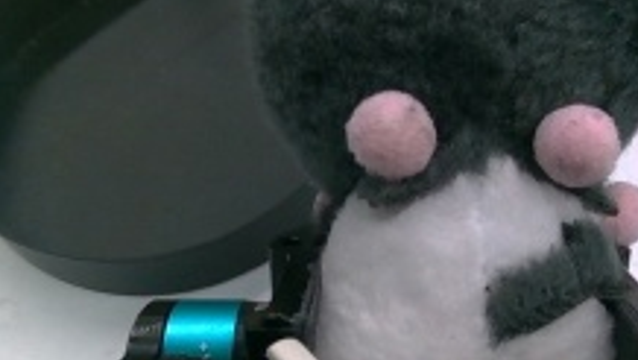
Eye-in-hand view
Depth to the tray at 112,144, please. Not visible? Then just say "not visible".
It's roughly 25.7 cm from the lens.
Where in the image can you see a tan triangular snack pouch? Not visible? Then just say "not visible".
not visible
